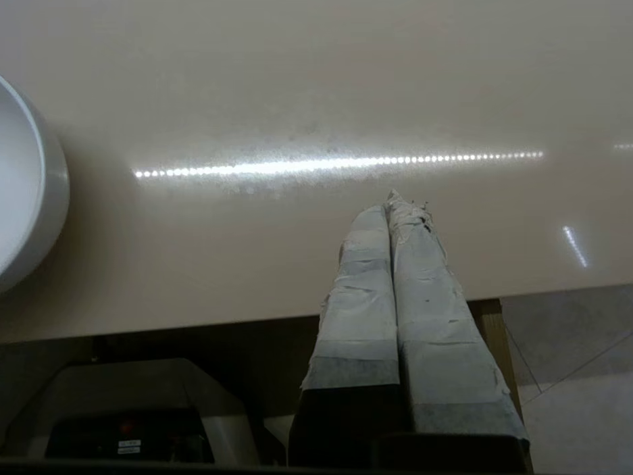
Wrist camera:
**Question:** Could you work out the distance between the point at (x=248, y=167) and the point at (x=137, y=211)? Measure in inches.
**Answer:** 2.6 in.

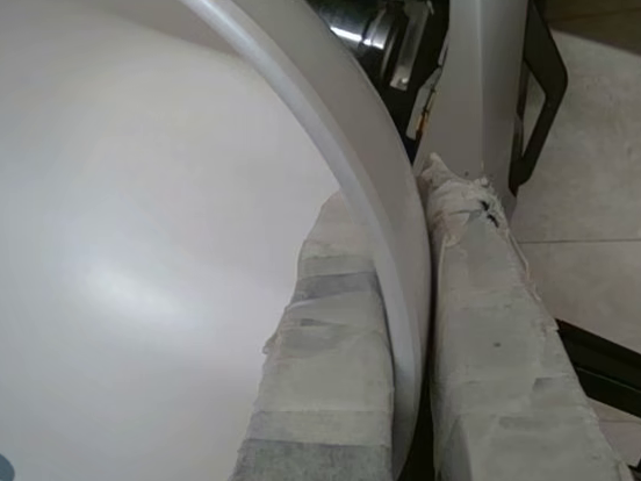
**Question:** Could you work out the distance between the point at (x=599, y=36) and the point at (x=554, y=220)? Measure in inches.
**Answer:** 11.4 in.

